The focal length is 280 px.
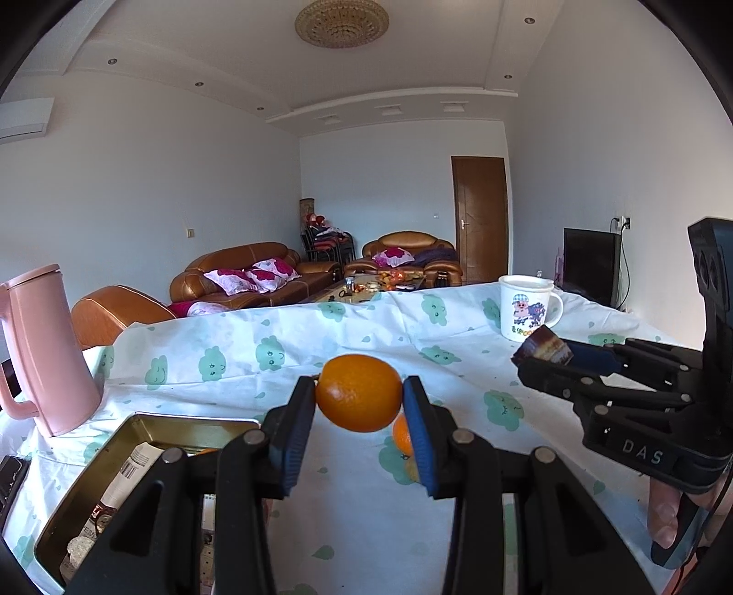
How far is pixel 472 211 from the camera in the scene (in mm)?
3922

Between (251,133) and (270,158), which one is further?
(270,158)

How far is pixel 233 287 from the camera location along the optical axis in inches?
90.77

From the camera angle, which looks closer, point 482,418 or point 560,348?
point 560,348

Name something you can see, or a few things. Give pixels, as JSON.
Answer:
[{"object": "pink kettle", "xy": [41, 348]}, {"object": "open metal tin", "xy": [92, 485]}]

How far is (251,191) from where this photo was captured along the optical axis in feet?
10.974

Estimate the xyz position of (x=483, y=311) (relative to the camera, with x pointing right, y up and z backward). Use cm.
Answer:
(23.0, 0.3, -48.3)

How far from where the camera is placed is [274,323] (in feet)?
1.391

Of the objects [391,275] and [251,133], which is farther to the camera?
[251,133]

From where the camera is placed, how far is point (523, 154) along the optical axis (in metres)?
2.867

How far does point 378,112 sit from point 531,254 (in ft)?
9.968

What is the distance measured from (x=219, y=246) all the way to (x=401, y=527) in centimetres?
333.9

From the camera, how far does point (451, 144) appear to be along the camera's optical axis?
370.0cm

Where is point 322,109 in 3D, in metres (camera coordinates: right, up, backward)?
(-0.526, 2.946, -3.240)

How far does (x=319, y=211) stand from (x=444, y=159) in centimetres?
226.9

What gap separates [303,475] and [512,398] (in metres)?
0.222

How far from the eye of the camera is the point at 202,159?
2.469 meters

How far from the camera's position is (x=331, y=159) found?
168.57 inches
